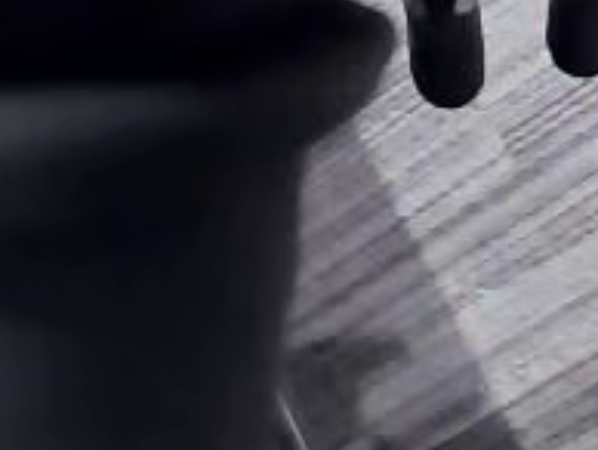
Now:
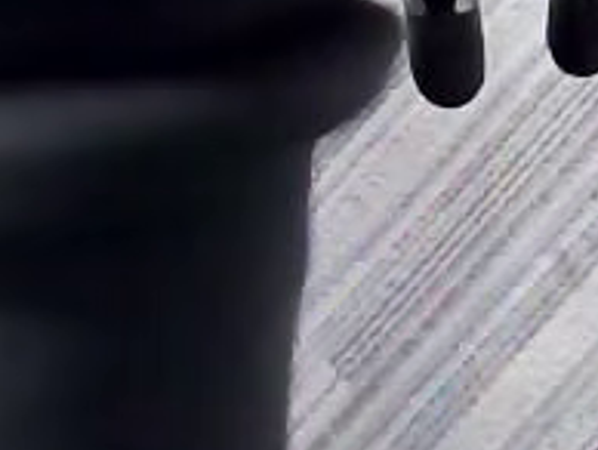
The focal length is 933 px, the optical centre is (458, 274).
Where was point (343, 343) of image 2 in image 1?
[519, 120]
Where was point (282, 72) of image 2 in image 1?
on the gripper
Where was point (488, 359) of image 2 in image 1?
out of view
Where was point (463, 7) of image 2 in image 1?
on the gripper
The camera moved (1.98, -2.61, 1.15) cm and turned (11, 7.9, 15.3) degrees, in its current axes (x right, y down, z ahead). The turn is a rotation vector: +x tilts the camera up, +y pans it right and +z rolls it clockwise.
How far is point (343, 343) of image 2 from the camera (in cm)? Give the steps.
In image 1: (519, 120)
Lens distortion: small
Corrected for the turn = (519, 120) rotated by (-11, -7.9, -15.3) degrees = (373, 305)
Shift in y = 305 − 343 = -38 px
Pixels from centre = 305 − 274 = 31 px
Depth = (focal length × move down − pixels from centre × move ahead) ÷ shift = (933 × (-2.61) − 31 × 1.15) ÷ (-38) = (-2435.13 − 35.65) ÷ (-38) = -2470.78 ÷ (-38) = 65.0 cm
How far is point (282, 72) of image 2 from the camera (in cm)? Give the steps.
In image 1: it moves with the camera, so can't triangulate
Depth by eye ≈ 6.1 cm
